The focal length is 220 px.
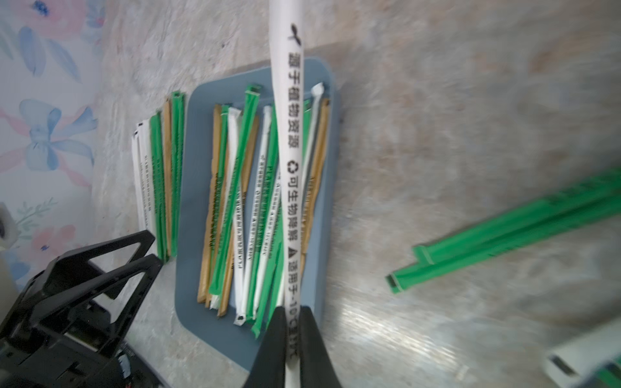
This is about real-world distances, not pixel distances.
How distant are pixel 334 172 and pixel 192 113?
0.19 metres

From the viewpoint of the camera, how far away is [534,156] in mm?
143

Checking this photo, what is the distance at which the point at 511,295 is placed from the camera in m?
0.15

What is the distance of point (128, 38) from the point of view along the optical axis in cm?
43.4

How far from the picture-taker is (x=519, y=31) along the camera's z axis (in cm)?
14.7

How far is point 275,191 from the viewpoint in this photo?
231 mm

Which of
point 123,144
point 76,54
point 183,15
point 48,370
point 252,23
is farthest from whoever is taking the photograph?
point 76,54

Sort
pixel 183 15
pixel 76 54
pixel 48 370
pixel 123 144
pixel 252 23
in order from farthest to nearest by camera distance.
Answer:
pixel 76 54
pixel 123 144
pixel 183 15
pixel 252 23
pixel 48 370

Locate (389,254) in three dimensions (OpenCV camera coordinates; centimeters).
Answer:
(7.8, 4.8, 18.5)

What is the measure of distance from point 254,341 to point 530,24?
13.08 inches

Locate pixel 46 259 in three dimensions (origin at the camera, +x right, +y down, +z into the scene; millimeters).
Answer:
(-592, 144, 511)

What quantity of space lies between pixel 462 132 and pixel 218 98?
251mm

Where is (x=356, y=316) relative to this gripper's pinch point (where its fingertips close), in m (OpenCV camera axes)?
(0.053, 0.053, 0.102)

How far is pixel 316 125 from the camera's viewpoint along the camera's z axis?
0.684 feet

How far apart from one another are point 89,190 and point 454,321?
0.78 metres

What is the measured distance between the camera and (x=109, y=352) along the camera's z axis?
175 millimetres

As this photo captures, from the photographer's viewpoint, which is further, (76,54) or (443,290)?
(76,54)

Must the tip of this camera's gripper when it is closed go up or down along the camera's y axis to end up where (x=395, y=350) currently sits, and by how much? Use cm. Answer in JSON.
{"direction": "down", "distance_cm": 7.0}

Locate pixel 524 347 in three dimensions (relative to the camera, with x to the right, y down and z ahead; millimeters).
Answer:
(150, 94, 143)

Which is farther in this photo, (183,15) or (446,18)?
(183,15)

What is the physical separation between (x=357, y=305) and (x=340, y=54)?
0.22 m

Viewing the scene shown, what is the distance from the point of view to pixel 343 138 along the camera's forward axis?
206 mm

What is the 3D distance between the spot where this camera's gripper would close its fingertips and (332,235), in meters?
0.12

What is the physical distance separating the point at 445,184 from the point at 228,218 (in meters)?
0.21

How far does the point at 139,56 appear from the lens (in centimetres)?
40.7

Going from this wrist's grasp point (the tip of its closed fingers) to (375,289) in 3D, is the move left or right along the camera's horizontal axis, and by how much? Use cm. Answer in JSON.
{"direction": "right", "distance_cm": 6.8}
